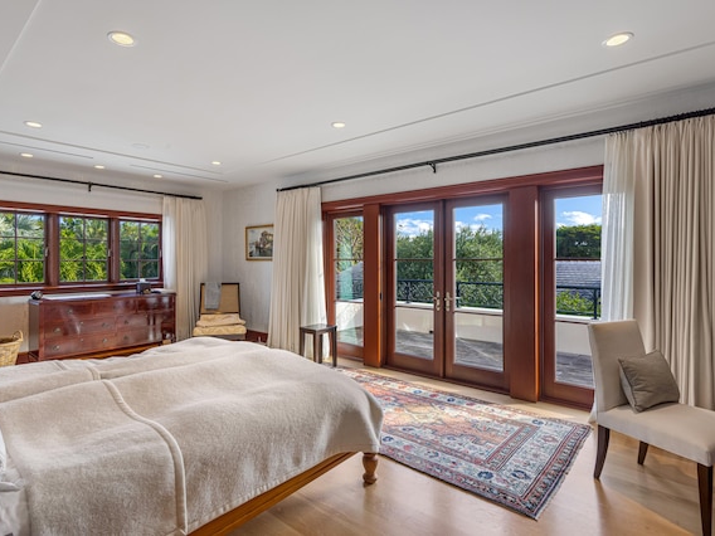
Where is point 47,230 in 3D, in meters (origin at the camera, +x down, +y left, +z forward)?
(-0.49, 4.07, 5.10)

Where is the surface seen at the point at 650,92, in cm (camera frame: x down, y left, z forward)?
(-130, -216, 302)

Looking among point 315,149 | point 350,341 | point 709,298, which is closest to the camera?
point 709,298

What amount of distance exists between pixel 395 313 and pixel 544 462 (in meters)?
2.47

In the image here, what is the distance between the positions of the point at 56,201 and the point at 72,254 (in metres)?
0.73

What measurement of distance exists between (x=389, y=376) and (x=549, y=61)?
132 inches

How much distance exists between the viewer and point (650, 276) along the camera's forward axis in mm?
3066

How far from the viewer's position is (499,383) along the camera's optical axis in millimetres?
4112

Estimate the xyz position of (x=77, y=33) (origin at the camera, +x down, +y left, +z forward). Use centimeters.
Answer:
(-126, 150, 209)

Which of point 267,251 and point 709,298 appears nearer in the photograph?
point 709,298

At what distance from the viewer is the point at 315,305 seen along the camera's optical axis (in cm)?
529

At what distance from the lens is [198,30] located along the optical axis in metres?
2.10

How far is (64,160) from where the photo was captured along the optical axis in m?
4.71

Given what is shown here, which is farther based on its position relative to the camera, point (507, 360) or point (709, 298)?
point (507, 360)

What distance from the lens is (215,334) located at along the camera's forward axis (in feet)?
18.3

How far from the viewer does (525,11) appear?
2.01 meters

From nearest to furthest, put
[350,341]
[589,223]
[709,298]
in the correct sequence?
[709,298] < [589,223] < [350,341]

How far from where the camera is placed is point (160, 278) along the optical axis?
243 inches

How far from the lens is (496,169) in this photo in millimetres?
3959

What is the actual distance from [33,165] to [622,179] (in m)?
6.33

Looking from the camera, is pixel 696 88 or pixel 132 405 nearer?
pixel 132 405

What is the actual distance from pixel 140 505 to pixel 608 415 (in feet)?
8.28

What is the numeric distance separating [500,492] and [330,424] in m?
1.10
